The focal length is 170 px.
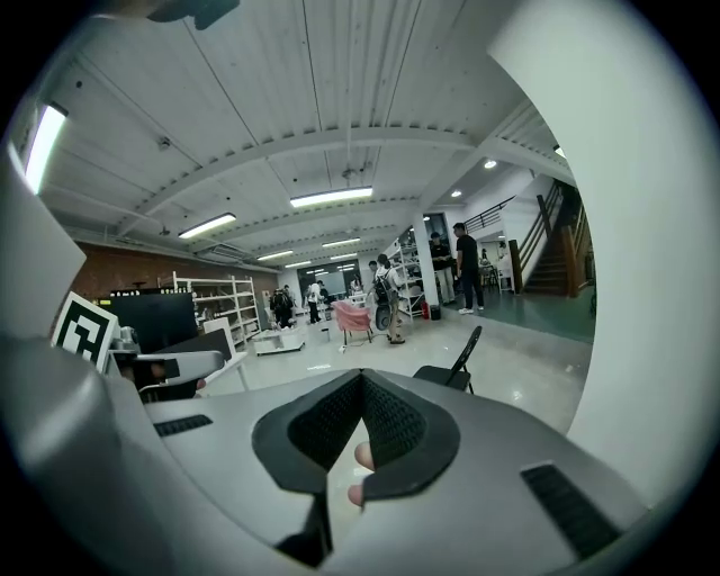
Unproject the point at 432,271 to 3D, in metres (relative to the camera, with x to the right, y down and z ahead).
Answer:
(1.699, -0.340, 3.966)

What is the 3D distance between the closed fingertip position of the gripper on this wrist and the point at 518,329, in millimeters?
2608

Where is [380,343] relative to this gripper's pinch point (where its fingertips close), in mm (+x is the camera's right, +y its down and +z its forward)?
(335, 1009, 2897)

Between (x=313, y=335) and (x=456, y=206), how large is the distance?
6136mm

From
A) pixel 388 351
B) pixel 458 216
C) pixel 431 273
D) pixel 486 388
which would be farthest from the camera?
pixel 458 216

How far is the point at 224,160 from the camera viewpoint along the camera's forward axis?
4.450 ft

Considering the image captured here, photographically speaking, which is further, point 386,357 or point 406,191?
point 406,191

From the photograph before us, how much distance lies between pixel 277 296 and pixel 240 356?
2.811m

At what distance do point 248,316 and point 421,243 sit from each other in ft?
18.487

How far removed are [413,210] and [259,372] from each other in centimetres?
473.3

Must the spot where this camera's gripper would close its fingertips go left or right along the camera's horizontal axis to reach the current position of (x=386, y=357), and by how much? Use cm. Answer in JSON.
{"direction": "right", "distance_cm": 35.9}

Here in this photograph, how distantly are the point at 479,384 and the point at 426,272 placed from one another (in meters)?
2.995

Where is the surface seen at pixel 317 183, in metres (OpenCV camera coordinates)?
(-0.732, -1.655, 2.479)

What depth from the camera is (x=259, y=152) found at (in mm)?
1395

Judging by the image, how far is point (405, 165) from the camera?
7.690 feet

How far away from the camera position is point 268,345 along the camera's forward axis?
3152 mm

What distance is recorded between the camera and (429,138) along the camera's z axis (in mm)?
1554

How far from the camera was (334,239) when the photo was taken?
5008mm

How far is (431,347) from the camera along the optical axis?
8.017 ft

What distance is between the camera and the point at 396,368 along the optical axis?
80.65 inches

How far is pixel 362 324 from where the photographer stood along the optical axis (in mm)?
3184

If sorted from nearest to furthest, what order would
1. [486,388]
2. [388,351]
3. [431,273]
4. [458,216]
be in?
1. [486,388]
2. [388,351]
3. [431,273]
4. [458,216]

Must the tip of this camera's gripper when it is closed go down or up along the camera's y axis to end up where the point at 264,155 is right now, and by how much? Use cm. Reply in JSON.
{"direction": "up", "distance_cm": 144.1}

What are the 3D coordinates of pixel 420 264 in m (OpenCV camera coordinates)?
(1.433, -0.518, 4.113)

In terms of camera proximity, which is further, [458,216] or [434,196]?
[458,216]

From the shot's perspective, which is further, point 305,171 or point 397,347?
point 397,347

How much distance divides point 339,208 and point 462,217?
4.333 m
